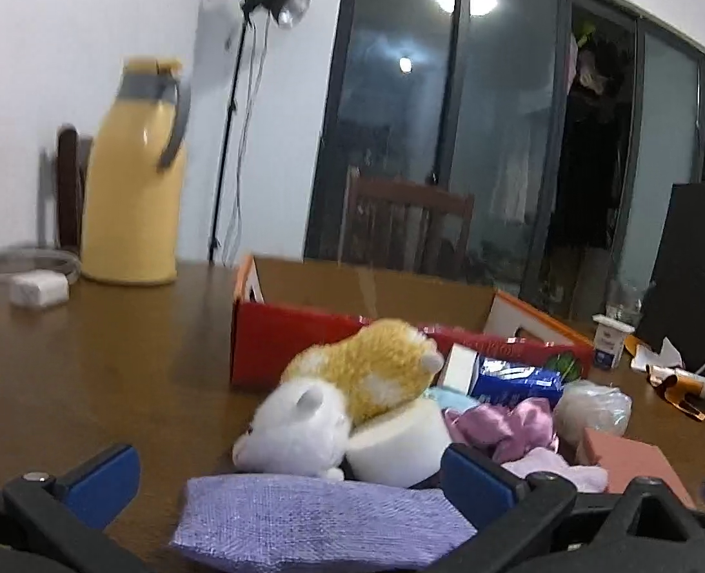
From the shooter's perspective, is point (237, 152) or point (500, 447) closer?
point (500, 447)

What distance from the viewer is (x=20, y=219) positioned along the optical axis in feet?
2.473

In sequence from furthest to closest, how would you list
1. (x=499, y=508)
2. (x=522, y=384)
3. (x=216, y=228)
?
(x=216, y=228)
(x=522, y=384)
(x=499, y=508)

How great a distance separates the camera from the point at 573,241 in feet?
8.455

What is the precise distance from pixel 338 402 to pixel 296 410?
30 mm

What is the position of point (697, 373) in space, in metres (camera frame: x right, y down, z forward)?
(0.511, 0.110, 0.563)

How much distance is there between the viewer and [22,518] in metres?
0.066

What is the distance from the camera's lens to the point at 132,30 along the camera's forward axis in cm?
113.2

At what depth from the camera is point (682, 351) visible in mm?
660

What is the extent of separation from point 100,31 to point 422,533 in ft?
3.995

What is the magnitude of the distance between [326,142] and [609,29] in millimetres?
1882

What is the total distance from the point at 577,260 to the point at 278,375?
2.668m

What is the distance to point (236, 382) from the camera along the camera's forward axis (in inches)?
14.04

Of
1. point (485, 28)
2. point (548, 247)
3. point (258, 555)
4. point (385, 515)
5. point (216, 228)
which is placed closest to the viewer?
point (258, 555)

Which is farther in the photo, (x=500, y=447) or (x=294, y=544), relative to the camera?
(x=500, y=447)

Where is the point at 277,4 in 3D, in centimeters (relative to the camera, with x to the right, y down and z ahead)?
(-25.6, -111.1, 164.0)

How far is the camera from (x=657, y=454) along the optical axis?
0.958 ft

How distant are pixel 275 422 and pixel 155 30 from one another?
4.995ft

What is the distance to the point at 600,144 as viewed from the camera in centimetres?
244.9

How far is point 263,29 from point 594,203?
6.508ft

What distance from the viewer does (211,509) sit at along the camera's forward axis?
0.165m

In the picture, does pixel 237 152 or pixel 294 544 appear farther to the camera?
pixel 237 152

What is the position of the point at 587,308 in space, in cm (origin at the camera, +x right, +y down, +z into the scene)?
(141.0, 10.1, 263.8)
